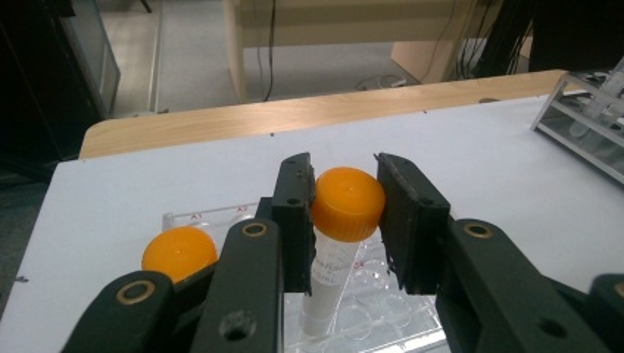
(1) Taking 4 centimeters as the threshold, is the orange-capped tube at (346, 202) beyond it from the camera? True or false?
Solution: True
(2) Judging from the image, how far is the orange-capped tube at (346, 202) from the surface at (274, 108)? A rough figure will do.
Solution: Approximately 35 centimeters
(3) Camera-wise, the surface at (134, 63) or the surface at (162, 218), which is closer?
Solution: The surface at (162, 218)
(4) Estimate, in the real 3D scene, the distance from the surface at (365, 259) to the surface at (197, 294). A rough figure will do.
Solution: Approximately 18 centimeters
